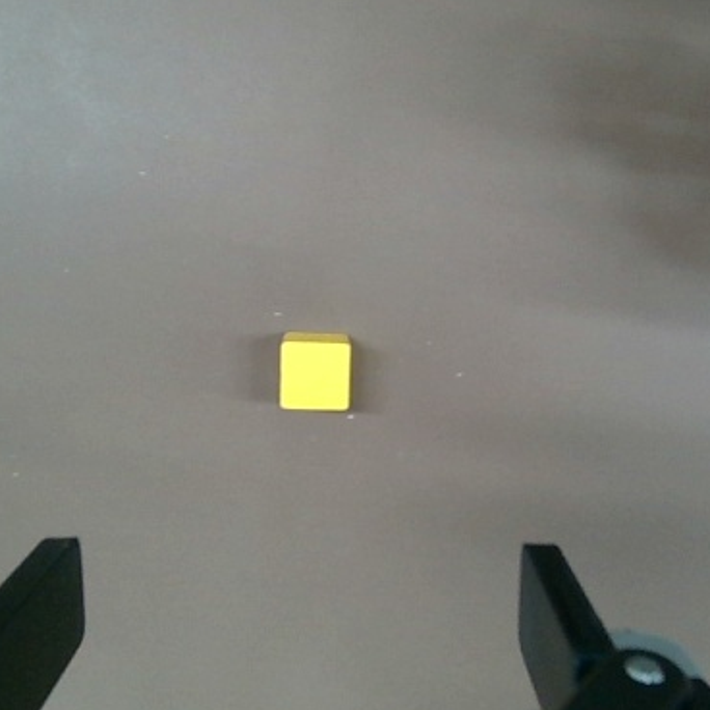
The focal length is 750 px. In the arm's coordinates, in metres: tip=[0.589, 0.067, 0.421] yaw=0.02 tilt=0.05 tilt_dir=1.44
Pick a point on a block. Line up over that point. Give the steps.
Block: at (313, 371)
Where the gripper would land: (334, 339)
Error right in the picture ≈ -0.014 m
Error up in the picture ≈ -0.022 m
Picture right, in the arm's axes = (cos(yaw), sin(yaw)) = (cos(0.02), sin(0.02)) = (1.000, 0.020)
Picture up, in the arm's axes = (-sin(yaw), cos(yaw)) = (-0.020, 1.000)
Move = error right × picture right + error up × picture up = -0.014 × (1.000, 0.020) + (-0.022) × (-0.020, 1.000) = (-0.014, -0.022) m
Target = tip + move = (0.589, 0.067) + (-0.014, -0.022) = (0.575, 0.045) m
Length of the move = √((-0.014)² + (-0.022)²) = 0.026 m
Lined up already (within 0.02 m)? 0.026 ≥ 0.02, so no
